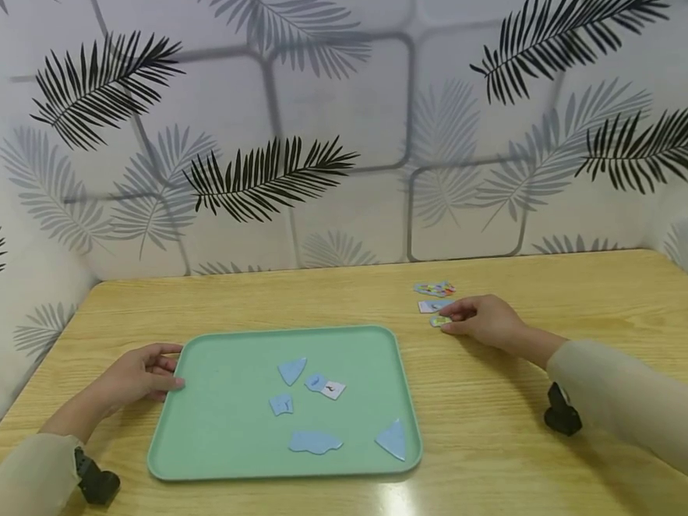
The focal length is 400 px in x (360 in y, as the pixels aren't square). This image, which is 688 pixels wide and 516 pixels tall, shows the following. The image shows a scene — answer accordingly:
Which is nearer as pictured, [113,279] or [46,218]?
[46,218]

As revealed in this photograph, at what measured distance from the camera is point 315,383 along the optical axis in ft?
1.70

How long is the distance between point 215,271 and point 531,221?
552 mm

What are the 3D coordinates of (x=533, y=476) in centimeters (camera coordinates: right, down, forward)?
(19.2, 24.7, 43.1)

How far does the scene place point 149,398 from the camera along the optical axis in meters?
0.50

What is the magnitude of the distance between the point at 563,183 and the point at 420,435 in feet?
1.58

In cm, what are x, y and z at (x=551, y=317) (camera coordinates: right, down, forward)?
(29.4, 9.5, 60.9)

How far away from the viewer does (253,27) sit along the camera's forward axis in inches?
19.60

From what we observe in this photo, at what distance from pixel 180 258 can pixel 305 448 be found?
16.90 inches

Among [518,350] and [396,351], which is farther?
[396,351]

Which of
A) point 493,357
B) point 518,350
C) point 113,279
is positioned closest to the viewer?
point 518,350

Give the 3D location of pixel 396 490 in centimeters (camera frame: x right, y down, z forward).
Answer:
(5.3, 26.4, 41.7)

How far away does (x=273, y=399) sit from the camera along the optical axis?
1.637 feet

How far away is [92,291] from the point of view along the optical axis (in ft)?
2.30

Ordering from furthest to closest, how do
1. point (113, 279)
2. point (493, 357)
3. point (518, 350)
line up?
point (113, 279) > point (493, 357) > point (518, 350)

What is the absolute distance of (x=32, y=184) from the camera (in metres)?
0.56

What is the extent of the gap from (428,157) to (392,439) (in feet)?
1.41

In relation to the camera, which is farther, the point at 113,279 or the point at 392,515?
the point at 113,279

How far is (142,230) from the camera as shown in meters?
0.66

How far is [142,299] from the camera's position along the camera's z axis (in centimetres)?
67.8

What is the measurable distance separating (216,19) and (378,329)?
49.7 cm

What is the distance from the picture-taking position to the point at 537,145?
0.63 metres

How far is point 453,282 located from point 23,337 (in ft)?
2.21
